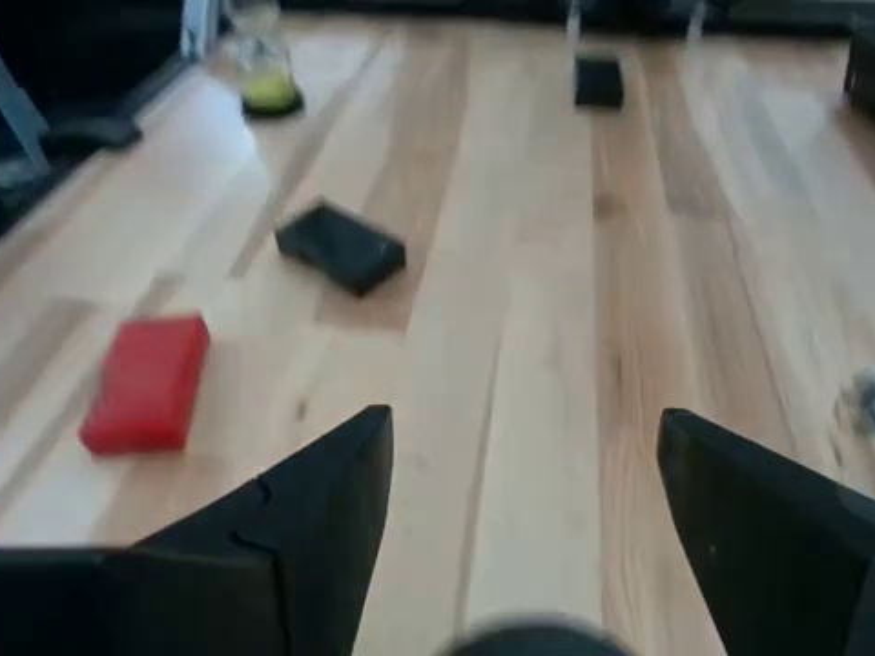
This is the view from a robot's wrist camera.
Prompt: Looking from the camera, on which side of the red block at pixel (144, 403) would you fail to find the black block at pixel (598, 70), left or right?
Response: left

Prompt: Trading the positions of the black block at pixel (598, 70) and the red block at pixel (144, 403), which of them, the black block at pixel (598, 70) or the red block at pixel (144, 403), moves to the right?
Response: the red block

